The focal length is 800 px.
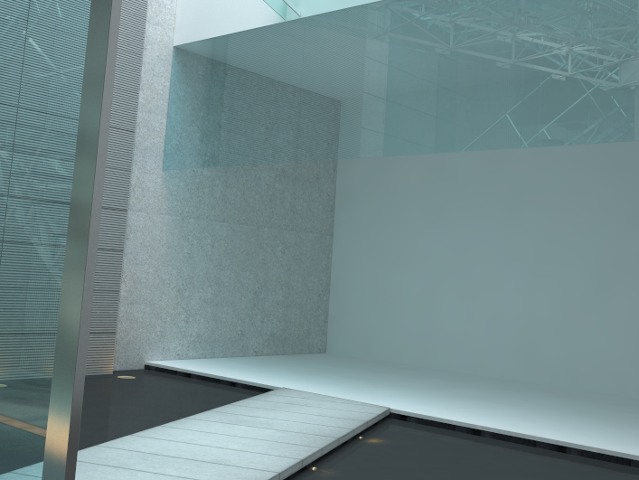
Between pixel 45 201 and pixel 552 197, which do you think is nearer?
pixel 45 201

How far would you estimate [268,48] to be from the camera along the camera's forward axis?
5978mm

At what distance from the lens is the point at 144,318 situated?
659 cm

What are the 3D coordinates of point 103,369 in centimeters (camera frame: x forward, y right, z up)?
(609, -162, -96)

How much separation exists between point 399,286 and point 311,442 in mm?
4099

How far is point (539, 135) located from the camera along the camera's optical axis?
451 cm

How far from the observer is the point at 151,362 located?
21.5 feet

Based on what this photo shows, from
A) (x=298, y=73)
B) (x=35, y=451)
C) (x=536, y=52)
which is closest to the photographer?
(x=35, y=451)

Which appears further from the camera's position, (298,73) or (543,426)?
(298,73)

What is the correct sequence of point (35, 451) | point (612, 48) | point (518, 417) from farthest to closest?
point (518, 417) → point (612, 48) → point (35, 451)

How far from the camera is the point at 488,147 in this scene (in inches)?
185

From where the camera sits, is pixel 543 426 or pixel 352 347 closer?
pixel 543 426

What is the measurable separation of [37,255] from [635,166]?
5.48m

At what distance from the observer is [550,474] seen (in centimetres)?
379

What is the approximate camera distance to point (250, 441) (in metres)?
3.77

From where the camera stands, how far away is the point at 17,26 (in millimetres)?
2245

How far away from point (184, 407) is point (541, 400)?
258 cm

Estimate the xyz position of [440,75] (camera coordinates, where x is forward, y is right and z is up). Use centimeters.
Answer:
(496, 76, 103)

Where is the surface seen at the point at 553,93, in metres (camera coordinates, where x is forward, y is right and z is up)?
(4.46, 1.32, 0.82)

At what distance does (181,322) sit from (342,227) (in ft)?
7.18

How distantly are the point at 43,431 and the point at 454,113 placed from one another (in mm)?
3496

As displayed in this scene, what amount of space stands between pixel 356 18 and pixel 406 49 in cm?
51

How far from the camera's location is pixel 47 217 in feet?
6.71
